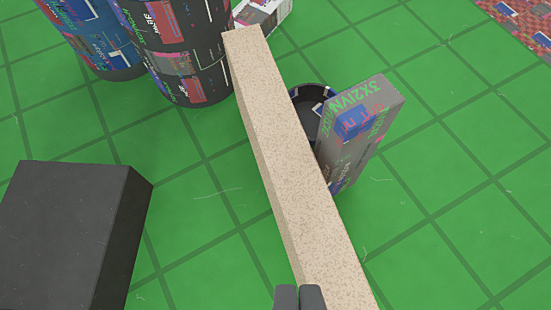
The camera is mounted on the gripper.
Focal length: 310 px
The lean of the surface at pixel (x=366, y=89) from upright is 90°.
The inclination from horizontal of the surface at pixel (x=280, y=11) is 89°.
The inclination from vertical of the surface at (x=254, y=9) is 90°.
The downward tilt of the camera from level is 65°.
